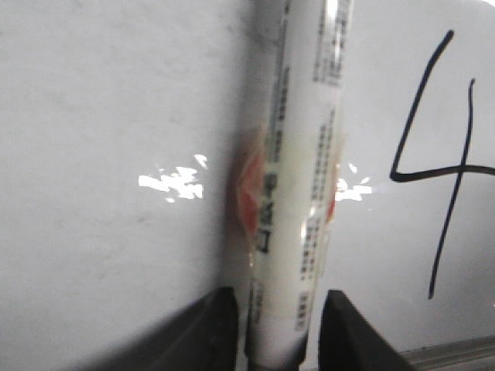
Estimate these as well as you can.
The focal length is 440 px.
| wrist cam up-down from the gripper axis to the marker @ x=304, y=138 (cm; count up as positive) | +4.9 |
| the marker @ x=304, y=138 camera range (cm) | 9.9 |
| the marker @ x=304, y=138 sideways distance from gripper (cm; positive means right) | +0.6 |
